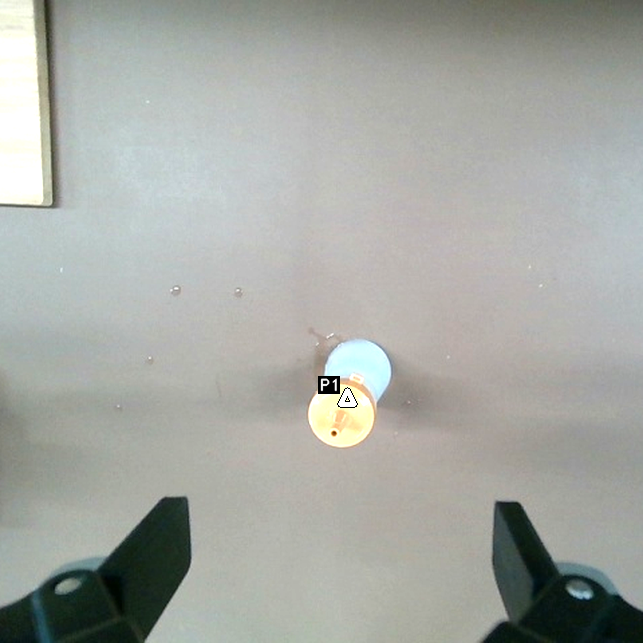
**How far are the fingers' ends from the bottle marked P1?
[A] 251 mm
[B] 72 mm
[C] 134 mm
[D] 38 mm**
[A] 251 mm

